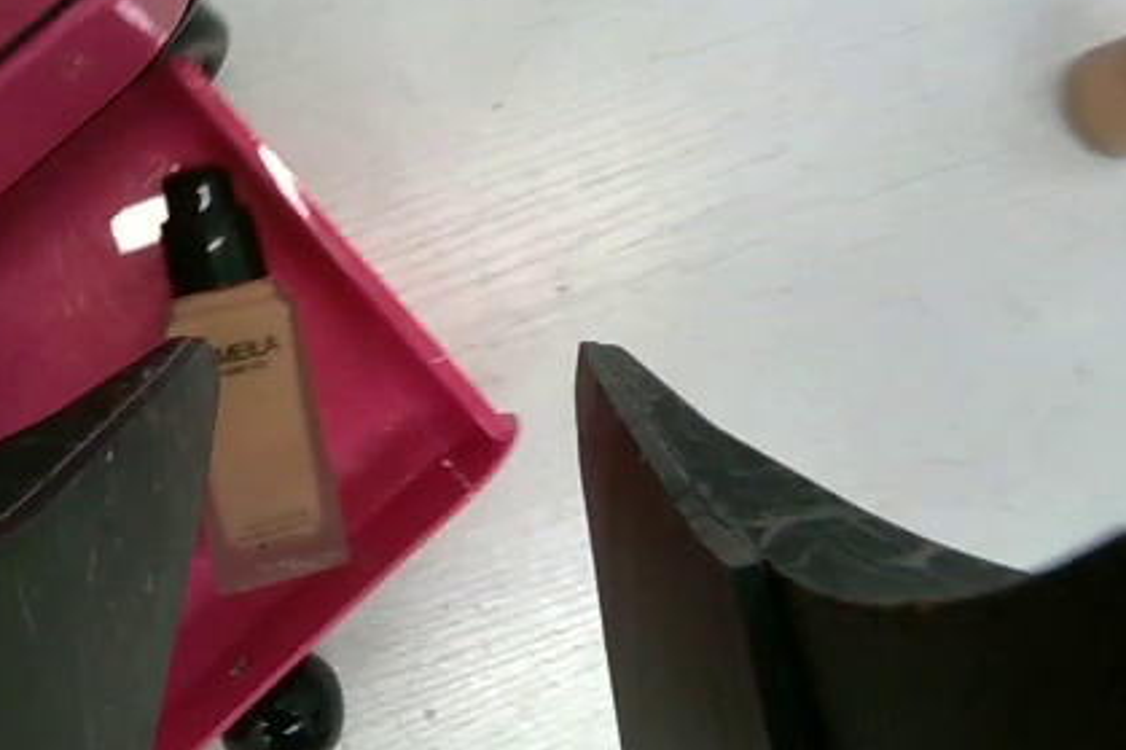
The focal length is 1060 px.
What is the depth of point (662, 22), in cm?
31.2
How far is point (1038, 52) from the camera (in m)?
0.328
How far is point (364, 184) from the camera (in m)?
0.294
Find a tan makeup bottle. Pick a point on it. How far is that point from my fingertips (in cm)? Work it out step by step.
Where the fingertips would meet: pixel (390, 365), depth ≈ 14.9 cm
Tan makeup bottle: pixel (272, 520), depth ≈ 24.4 cm
Ahead = object depth - fingertip depth = 24.4 - 14.9 = 9.5 cm
Right of the fingertips ≈ -3.1 cm
Down from the fingertips ≈ 4.6 cm
Distance = √(ahead² + right² + down²) = √(9.5² + (-3.1)² + 4.6²) = 11.0 cm
